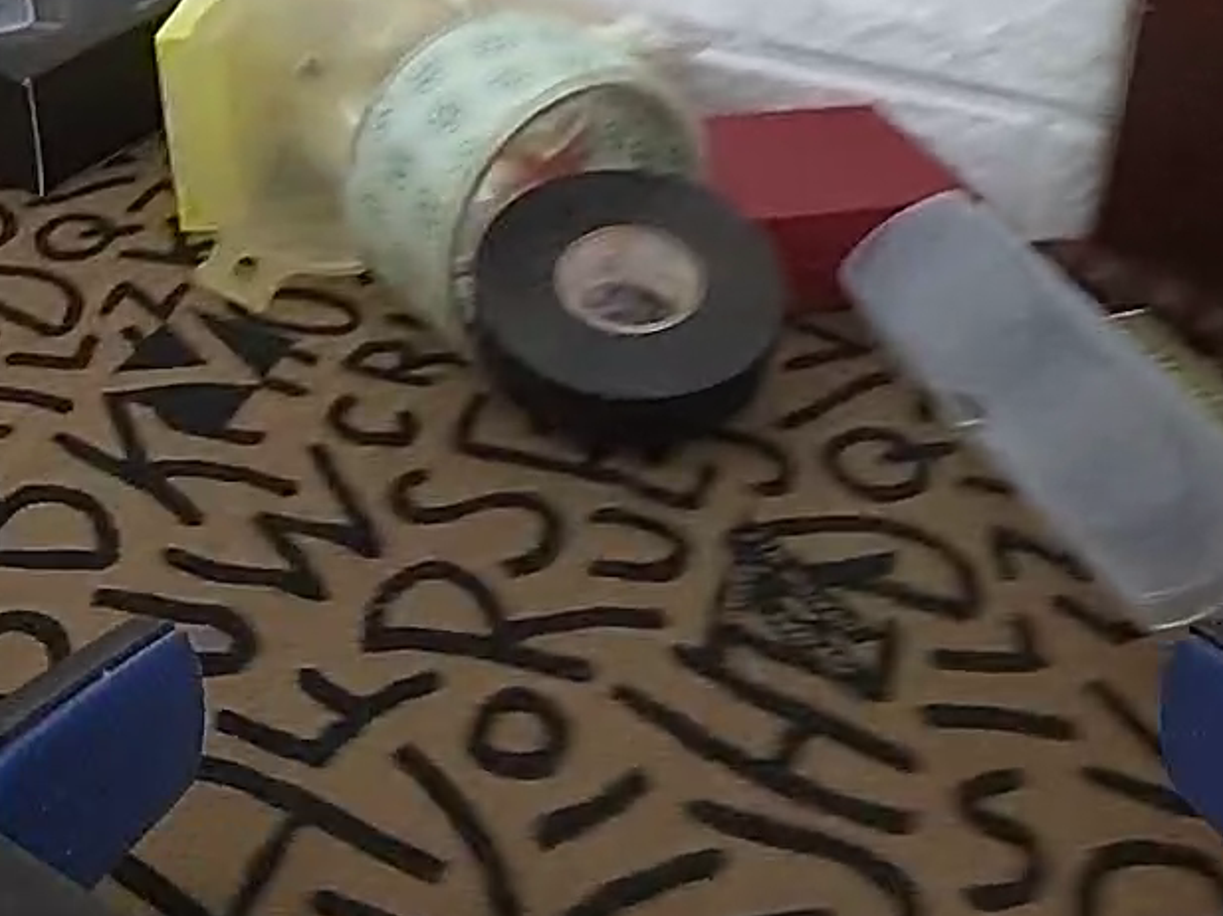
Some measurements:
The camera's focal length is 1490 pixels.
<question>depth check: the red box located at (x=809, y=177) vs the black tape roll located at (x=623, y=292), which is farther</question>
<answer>The red box</answer>
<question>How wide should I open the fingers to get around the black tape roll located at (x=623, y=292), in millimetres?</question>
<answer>77 millimetres</answer>
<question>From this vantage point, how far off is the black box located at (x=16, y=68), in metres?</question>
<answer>0.445 metres</answer>
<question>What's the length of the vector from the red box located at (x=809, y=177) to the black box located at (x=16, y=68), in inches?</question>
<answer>10.1 inches</answer>
